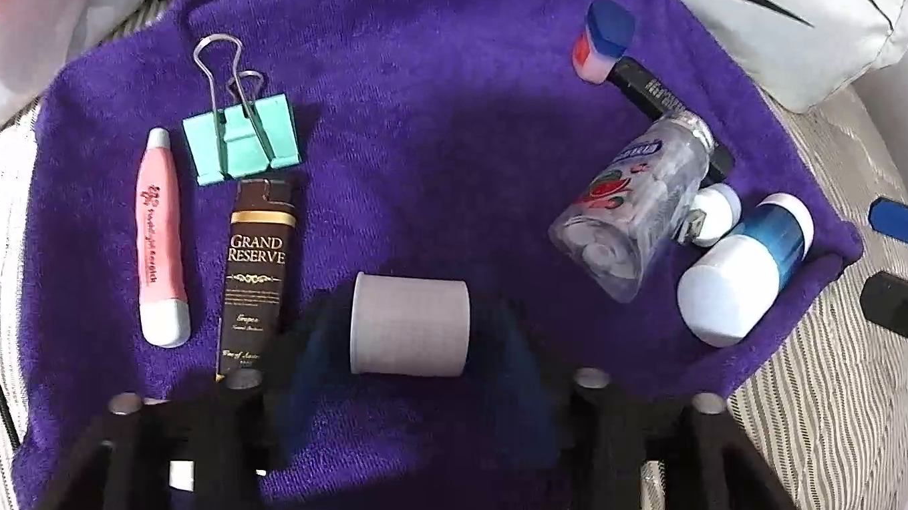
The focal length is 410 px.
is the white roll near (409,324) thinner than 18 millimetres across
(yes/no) No.
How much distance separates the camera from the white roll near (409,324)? 103 millimetres or so.
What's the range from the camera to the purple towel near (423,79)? The camera is 176 millimetres from the purple towel near (423,79).
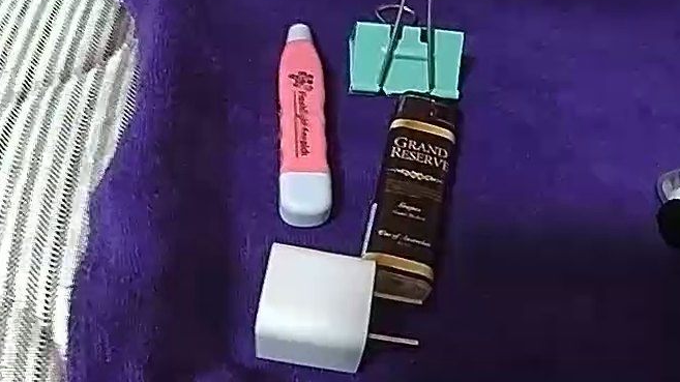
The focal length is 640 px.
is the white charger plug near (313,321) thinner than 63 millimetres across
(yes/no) Yes.
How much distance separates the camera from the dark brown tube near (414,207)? 199 millimetres or so.
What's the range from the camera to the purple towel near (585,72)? The camera is 268 millimetres from the purple towel near (585,72).
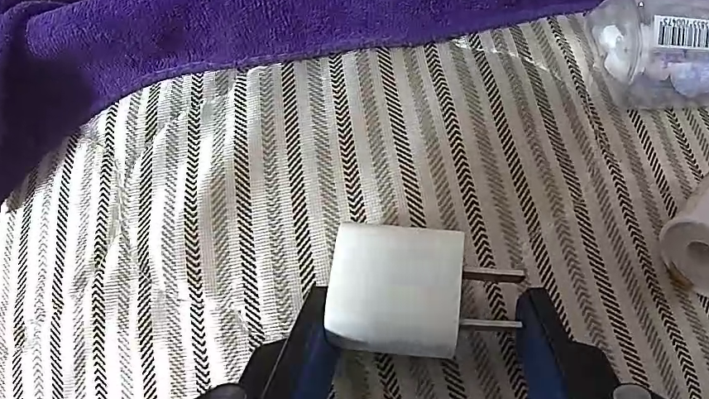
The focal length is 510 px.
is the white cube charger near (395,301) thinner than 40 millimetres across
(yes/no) Yes.
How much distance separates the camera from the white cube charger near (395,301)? 102 millimetres or so.
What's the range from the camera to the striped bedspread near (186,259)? The camera is 128 millimetres from the striped bedspread near (186,259).
